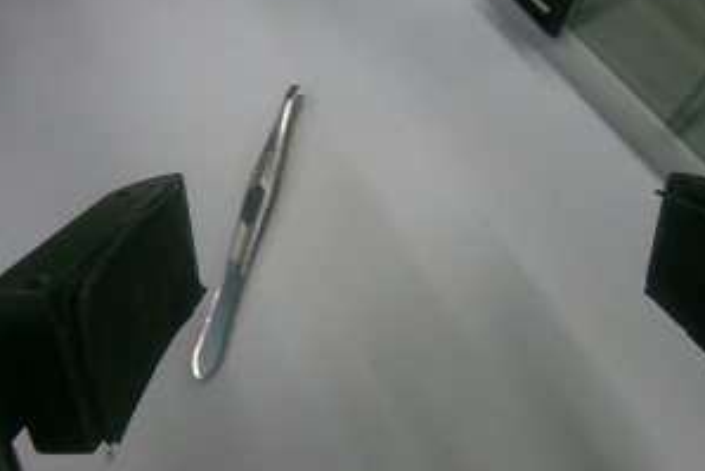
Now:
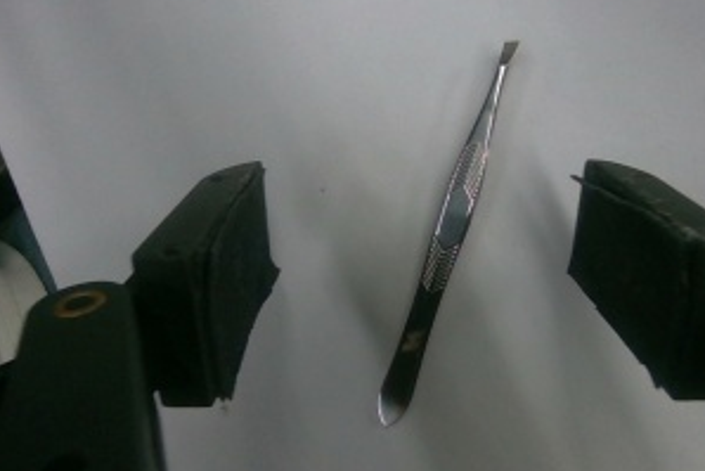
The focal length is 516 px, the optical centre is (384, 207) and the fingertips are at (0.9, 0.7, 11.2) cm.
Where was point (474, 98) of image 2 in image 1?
[271, 124]
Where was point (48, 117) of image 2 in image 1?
out of view
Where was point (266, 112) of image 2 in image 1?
[120, 149]
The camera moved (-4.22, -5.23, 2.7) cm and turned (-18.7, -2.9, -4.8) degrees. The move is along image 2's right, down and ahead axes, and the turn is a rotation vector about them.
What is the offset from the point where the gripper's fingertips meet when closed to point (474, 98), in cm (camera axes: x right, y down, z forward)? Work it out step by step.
Match in image 1: (271, 124)
Lens distortion: small
Corrected for the turn = (271, 124) rotated by (18.7, 2.9, 4.8) degrees = (302, -73)
Disparity in x = 302 - 474 = -172 px
Pixels from centre = 302 - 384 = -82 px
Depth = (focal length * move right - pixels from centre * move ahead) / disparity = (516 * (-4.22) - (-82) * 2.7) / (-172) = (-2177.52 - (-221.4)) / (-172) = -1956.12 / (-172) = 11.4 cm
Right of the camera = (x - centre x) * depth / focal length = (474 - 384) * 11.4 / 516 = 2.0 cm
Down from the camera = (y - centre y) * depth / focal length = (98 - 207) * 11.4 / 516 = -2.4 cm
From the fingertips = (right, down, depth) - fingertips = (2.0, -2.4, 11.4) - (0.9, 0.7, 11.2) = (1.1, -3.1, 0.2) cm
Between the fingers? no
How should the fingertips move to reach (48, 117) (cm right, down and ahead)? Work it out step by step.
Match in image 1: out of view, so can't triangulate
Estimated depth ~ 12.5 cm
Right of the camera = (x - centre x) * depth / focal length = (48 - 384) * 12.5 / 516 = -8.1 cm
Down from the camera = (y - centre y) * depth / focal length = (117 - 207) * 12.5 / 516 = -2.2 cm
From the fingertips = (right, down, depth) - fingertips = (-8.1, -2.2, 12.5) - (0.9, 0.7, 11.2) = (-9.0, -2.9, 1.3) cm
Between the fingers? no
